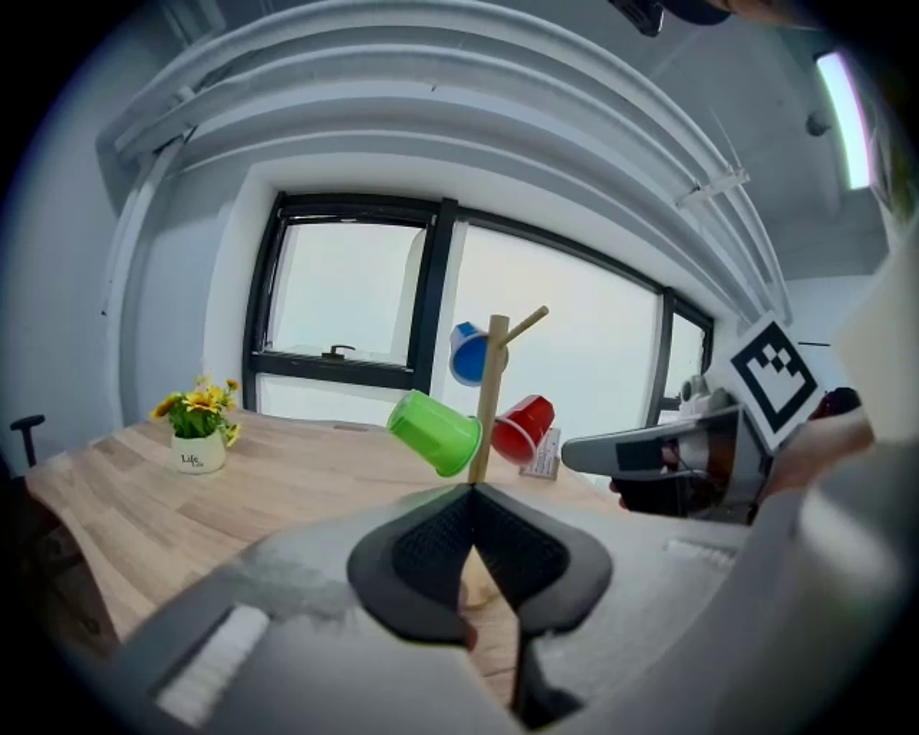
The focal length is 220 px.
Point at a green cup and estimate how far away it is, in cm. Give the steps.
Location: (441, 435)
Edges: (404, 398), (471, 459)
Apparent size = sqrt((471 - 404)^2 + (459 - 398)^2) = 91 px
Physical size: about 8.6 cm
Distance from the camera = focal length * physical size / apparent size = 220 * 8.6 / 91 = 20.8 cm
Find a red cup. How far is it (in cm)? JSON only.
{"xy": [519, 432], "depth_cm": 22.7}
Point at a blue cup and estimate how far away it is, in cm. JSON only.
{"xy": [467, 340], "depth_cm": 24.6}
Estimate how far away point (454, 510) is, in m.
0.09
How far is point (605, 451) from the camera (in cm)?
13.3
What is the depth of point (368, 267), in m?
0.95
